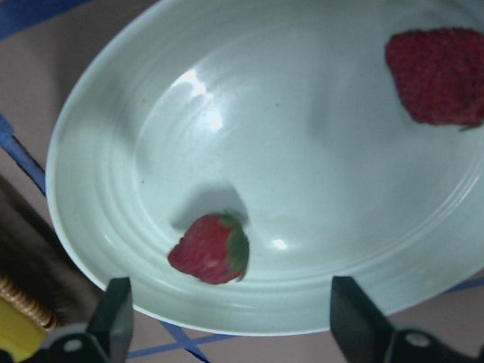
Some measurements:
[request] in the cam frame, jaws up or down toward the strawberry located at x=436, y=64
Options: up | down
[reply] up
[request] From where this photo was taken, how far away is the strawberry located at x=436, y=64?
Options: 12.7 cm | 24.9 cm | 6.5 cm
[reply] 12.7 cm
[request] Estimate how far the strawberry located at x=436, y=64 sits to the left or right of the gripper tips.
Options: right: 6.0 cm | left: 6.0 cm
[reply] right: 6.0 cm
